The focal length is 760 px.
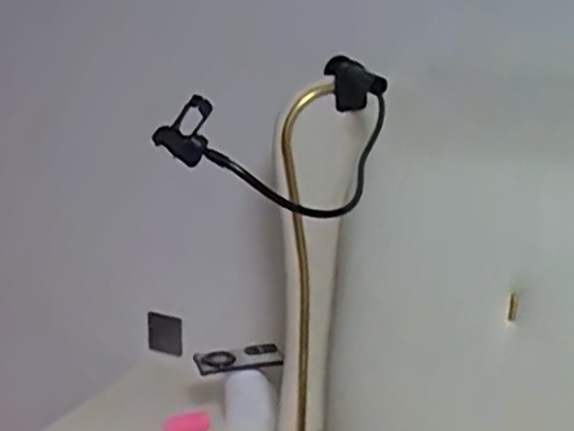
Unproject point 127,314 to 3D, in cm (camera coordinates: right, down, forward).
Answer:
(-34.4, 21.4, 161.9)

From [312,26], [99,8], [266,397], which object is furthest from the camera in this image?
[266,397]

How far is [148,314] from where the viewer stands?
160.1cm

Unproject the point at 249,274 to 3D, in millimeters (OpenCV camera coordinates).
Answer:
(-67, 106, 1354)

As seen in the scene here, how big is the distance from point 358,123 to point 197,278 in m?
0.519

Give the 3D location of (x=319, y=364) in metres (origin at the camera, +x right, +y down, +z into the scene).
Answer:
(0.057, 0.262, 1.337)

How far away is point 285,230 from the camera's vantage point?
1.211m

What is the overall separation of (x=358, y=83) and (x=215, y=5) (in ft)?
1.548

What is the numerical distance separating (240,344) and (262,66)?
0.927 meters

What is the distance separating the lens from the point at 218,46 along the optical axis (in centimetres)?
67.2

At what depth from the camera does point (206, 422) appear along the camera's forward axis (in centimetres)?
144.9

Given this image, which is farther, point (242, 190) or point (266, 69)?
point (242, 190)

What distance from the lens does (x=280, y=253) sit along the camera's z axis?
49.21 inches

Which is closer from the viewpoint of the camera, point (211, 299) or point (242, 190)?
point (242, 190)

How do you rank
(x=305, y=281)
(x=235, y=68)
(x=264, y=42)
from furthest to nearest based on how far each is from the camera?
(x=305, y=281) → (x=235, y=68) → (x=264, y=42)

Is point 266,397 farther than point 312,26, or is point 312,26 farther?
point 266,397

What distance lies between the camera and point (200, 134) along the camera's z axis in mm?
796

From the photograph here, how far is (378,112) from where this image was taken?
1052mm

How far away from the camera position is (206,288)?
1.473 metres

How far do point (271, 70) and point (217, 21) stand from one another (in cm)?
10.9

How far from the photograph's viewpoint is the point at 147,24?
812 millimetres

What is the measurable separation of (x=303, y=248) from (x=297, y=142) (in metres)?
0.195

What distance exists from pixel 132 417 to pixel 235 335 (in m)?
0.279
